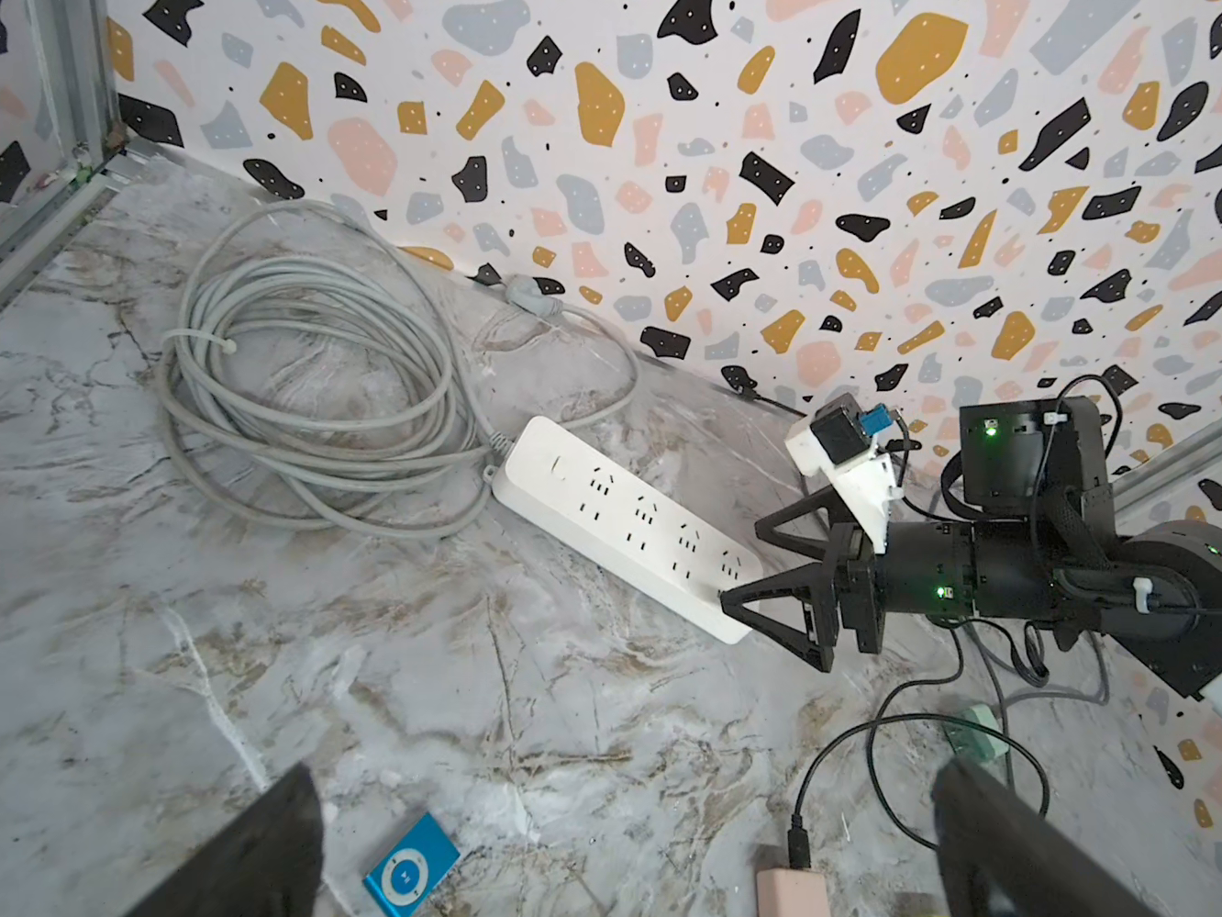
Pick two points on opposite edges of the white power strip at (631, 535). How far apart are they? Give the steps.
True size ≈ 7.5 cm
Opposite edges: (609, 571), (660, 493)
Size in pixels = sqrt((660 - 609)^2 + (571 - 493)^2) = 93 px
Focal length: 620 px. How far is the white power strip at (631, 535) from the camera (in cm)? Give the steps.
Distance from the camera = focal length * true size / size in pixels = 620 * 7.5 / 93 = 50.0 cm
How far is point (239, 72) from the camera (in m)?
0.465
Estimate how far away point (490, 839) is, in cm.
34.8
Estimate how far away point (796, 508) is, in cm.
46.2
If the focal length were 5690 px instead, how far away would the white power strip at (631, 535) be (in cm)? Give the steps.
Distance from the camera = focal length * true size / size in pixels = 5690 * 7.5 / 93 = 458.9 cm
